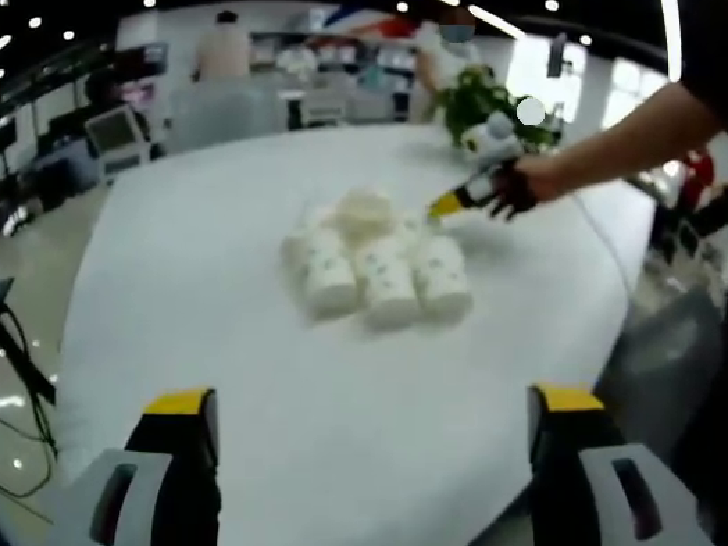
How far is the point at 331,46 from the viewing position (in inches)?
152.40

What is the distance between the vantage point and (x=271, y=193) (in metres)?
0.578

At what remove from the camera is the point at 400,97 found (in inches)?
171.82

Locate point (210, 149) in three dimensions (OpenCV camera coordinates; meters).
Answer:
(-0.541, -0.431, 0.875)

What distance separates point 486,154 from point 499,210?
8.5 cm

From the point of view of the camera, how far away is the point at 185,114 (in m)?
0.820

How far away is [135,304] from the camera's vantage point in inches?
12.09

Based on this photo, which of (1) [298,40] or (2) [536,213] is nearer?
(2) [536,213]

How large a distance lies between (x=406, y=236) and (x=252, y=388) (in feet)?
0.829

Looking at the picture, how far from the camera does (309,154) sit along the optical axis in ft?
2.643

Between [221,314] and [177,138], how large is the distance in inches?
35.92

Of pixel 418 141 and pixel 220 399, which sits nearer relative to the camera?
pixel 220 399

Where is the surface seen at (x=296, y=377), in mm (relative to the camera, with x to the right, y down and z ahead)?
(-64, 99, 265)

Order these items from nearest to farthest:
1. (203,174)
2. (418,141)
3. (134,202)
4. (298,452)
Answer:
(298,452) < (134,202) < (203,174) < (418,141)

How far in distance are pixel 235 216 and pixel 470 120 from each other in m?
0.667

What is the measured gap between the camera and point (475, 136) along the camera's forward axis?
1.260 ft

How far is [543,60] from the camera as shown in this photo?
3.458 meters

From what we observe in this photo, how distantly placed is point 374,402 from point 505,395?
0.133m

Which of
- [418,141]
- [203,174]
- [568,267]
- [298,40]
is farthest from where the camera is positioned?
[298,40]

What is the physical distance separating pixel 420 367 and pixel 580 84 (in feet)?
18.491

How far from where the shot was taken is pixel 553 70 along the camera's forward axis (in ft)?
4.588

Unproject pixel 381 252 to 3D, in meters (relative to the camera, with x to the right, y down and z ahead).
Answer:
(0.019, -0.023, 0.326)

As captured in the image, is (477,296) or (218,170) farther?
(218,170)
